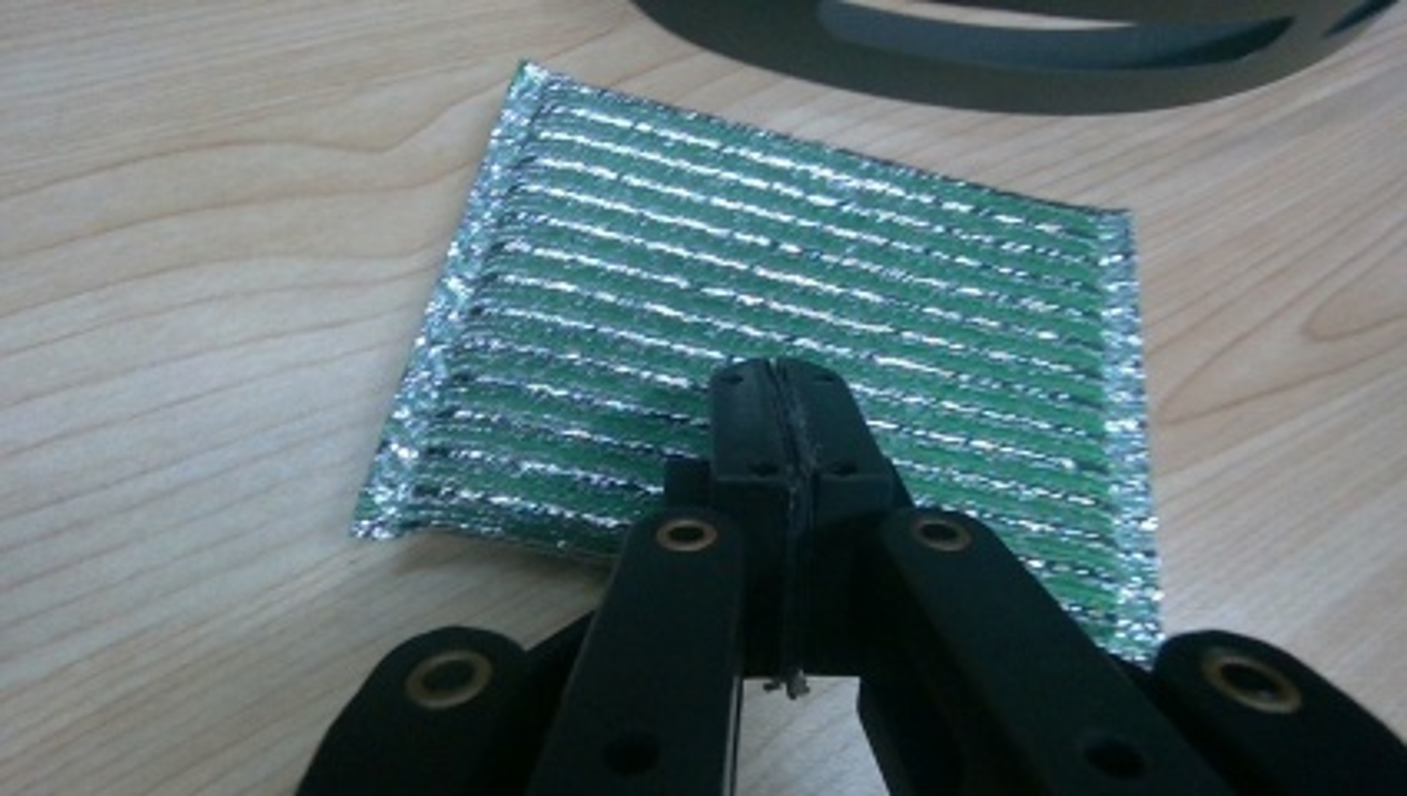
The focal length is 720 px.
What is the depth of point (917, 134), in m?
0.166
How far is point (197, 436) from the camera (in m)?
0.118
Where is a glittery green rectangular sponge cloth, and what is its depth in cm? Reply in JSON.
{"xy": [681, 240], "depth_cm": 14.2}
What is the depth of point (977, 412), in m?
0.140
